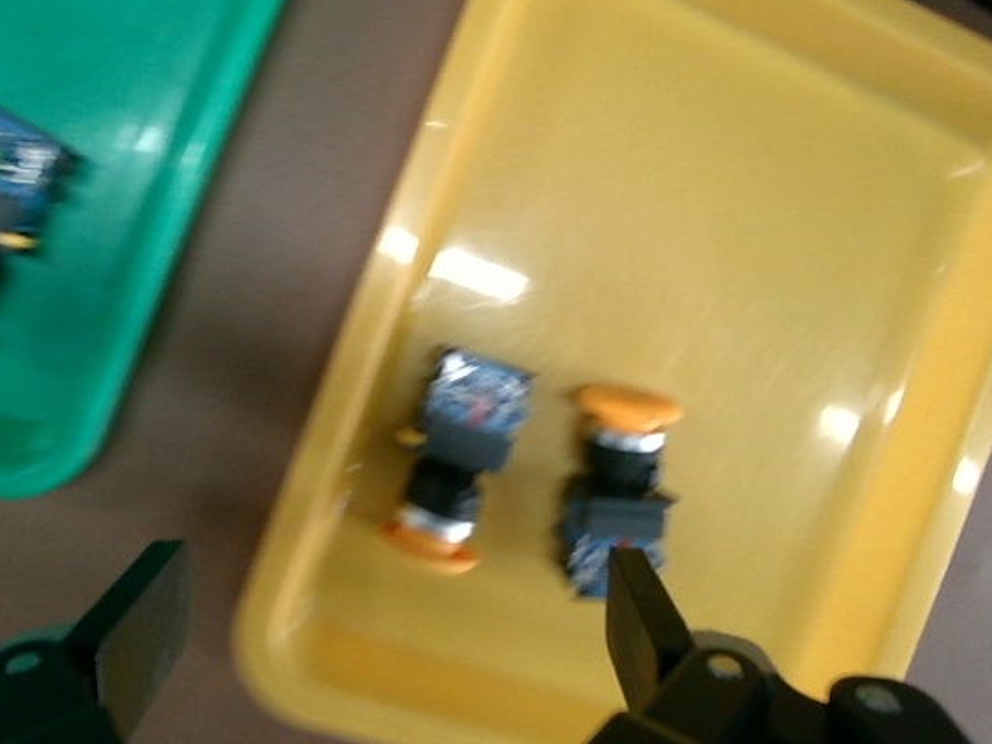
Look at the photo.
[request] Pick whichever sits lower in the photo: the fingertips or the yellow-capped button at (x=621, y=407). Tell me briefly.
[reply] In the photo, the fingertips appear lower than the yellow-capped button at (x=621, y=407).
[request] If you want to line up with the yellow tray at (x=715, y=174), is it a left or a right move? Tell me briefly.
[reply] Right, that's it.
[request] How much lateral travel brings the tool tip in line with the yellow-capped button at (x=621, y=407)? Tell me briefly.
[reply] Approximately 7.7 cm right.
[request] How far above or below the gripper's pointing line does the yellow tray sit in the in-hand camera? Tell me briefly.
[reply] Approximately 9.8 cm up.
